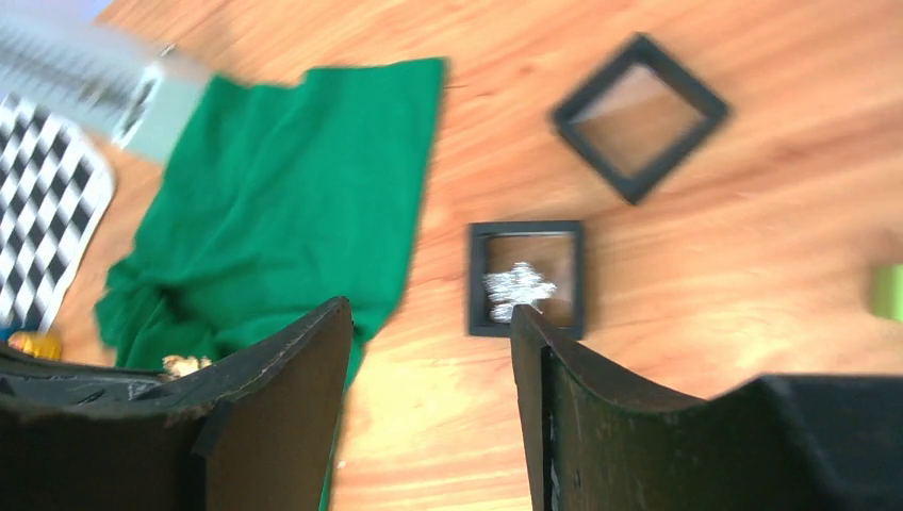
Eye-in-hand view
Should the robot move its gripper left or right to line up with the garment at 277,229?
Left
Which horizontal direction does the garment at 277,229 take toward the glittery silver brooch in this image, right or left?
Right
